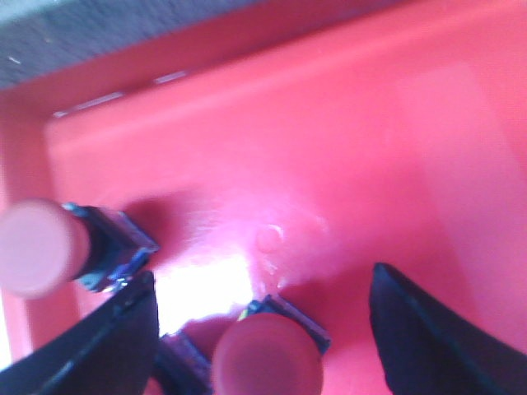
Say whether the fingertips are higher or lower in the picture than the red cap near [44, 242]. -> lower
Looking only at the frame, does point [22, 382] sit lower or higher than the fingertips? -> lower
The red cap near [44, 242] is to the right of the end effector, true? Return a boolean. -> false
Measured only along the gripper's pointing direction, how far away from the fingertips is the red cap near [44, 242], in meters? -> 0.040 meters
